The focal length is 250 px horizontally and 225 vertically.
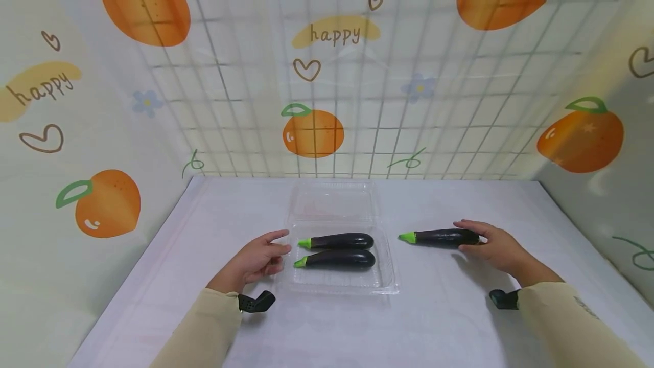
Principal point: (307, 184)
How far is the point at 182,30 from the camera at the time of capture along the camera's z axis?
48.8 cm

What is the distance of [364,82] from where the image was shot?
1.745 feet

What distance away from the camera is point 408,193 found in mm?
674

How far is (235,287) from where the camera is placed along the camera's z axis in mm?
429

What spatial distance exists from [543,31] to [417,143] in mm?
300

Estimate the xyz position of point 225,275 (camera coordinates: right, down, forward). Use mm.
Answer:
(-137, 169, 423)

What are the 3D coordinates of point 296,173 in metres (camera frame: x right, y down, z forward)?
(-0.034, -0.037, 0.766)

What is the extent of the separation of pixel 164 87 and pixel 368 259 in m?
0.624

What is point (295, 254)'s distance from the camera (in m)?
0.555

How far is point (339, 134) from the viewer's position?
641 millimetres

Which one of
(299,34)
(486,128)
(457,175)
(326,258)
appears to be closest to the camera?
(299,34)

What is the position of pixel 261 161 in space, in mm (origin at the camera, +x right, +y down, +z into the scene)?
(-136, -75, 740)

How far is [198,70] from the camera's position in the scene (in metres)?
0.549

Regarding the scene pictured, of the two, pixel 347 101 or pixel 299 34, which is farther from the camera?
pixel 347 101

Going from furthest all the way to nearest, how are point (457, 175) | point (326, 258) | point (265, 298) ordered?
point (457, 175) → point (326, 258) → point (265, 298)

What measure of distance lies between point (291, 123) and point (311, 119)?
51mm

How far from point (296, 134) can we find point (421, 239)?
15.82 inches

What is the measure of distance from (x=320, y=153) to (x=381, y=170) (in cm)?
18.5

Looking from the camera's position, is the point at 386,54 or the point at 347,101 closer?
the point at 386,54

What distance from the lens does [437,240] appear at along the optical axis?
0.552 meters

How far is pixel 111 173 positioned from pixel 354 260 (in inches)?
20.95

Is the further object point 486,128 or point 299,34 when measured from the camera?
point 486,128

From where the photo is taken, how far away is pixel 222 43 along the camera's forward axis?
501mm
